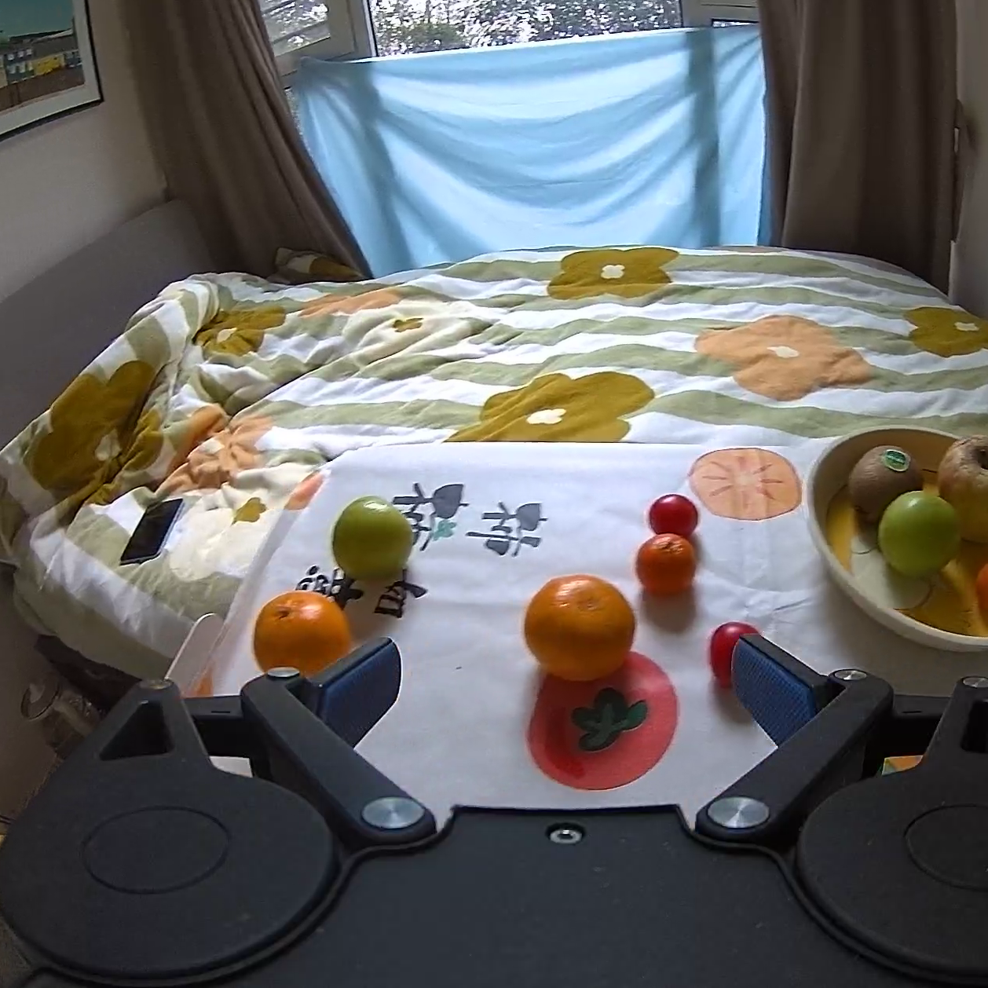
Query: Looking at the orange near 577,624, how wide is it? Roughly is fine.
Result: Approximately 6 cm
